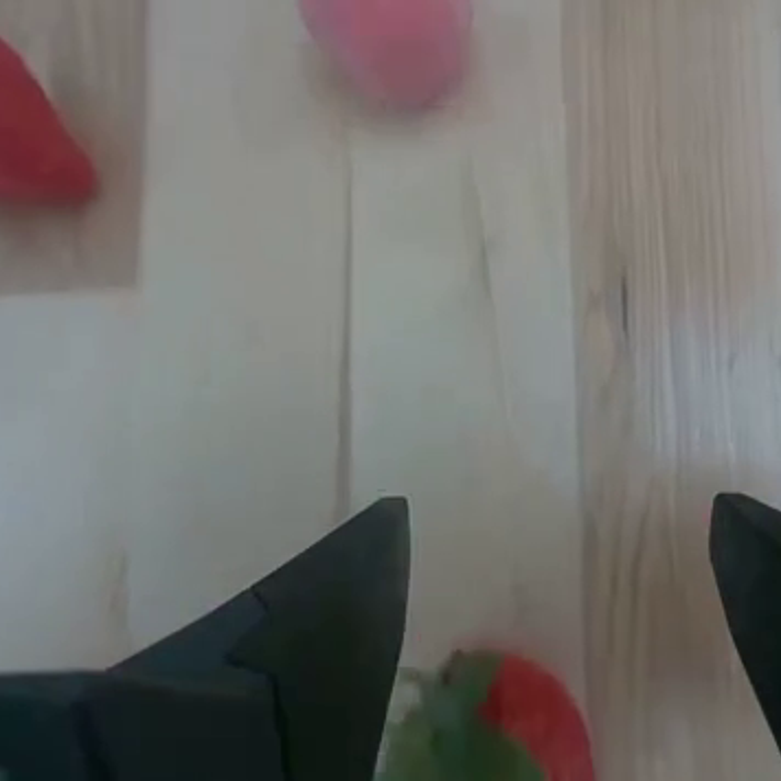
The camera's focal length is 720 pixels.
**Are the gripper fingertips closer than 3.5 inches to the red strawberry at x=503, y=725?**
Yes

